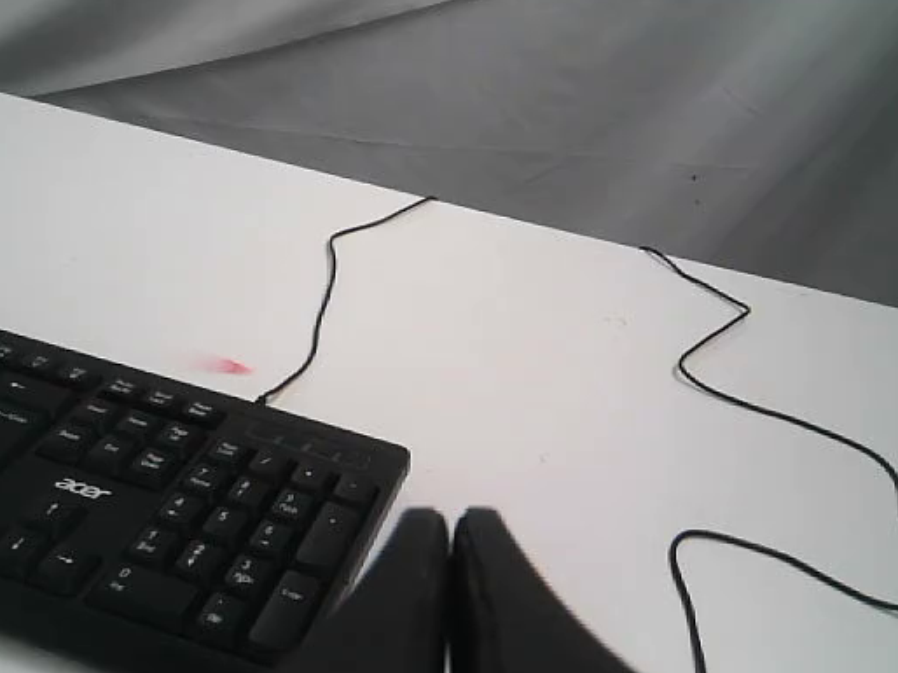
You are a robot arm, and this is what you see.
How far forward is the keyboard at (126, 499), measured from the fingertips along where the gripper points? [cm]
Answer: Still 20.1 centimetres.
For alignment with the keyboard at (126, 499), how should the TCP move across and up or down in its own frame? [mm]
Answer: It's 122 millimetres to the left and 90 millimetres down in the gripper's frame.
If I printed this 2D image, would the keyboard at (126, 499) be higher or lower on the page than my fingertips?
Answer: The keyboard at (126, 499) is higher in the 2D image.
